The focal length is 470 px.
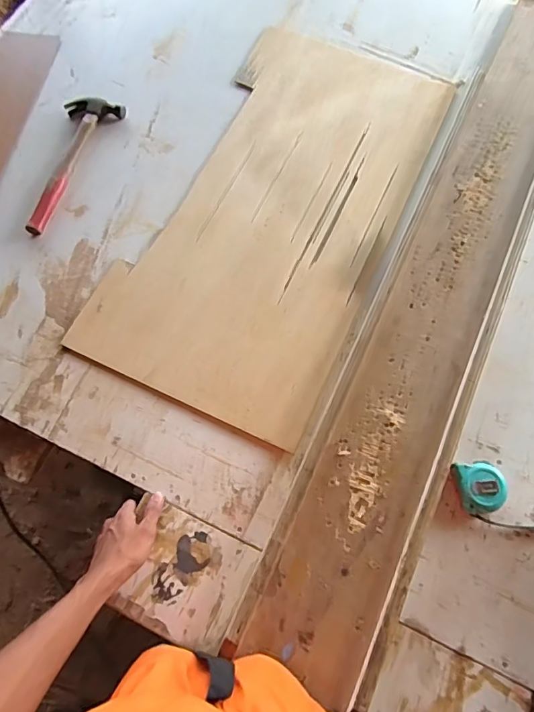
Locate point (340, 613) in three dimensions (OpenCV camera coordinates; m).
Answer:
(0.094, 0.330, 0.598)

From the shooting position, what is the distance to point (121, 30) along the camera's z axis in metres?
1.028

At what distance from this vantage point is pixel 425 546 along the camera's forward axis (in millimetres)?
640

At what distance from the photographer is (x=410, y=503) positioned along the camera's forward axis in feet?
2.106

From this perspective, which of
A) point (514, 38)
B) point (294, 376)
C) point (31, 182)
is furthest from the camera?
point (514, 38)

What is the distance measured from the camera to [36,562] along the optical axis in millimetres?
1431

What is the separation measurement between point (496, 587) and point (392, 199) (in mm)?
639

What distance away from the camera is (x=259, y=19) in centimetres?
102.3

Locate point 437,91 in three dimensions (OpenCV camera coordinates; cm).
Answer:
(34.6, -53.8, 95.0)

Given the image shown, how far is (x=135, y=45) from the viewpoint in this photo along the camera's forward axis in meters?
1.015

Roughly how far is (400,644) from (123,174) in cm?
87.5

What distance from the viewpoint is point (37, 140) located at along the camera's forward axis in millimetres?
881

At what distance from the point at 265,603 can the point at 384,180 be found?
0.728 m

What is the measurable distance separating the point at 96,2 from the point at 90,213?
0.588 m

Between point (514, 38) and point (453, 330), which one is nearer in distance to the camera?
point (453, 330)

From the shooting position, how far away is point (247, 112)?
36.27 inches

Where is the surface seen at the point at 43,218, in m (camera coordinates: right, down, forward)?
(-0.396, -0.244, 0.830)

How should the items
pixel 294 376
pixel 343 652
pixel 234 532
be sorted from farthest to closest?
pixel 294 376 > pixel 234 532 > pixel 343 652

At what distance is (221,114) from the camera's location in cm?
92.1

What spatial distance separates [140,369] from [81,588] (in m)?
0.323

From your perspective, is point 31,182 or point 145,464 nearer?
point 145,464

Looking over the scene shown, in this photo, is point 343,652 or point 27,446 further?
point 27,446

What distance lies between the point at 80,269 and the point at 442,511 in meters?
0.694
